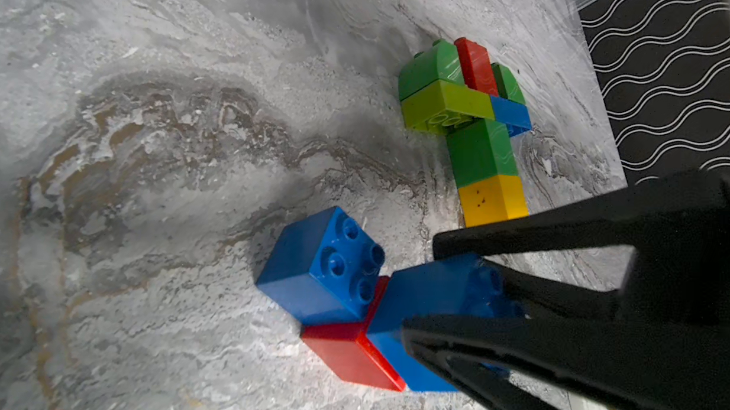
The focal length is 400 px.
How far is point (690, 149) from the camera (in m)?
0.587
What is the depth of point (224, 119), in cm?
18.0
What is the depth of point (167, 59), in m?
0.169
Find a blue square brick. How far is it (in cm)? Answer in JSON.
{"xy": [323, 264], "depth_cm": 14.7}
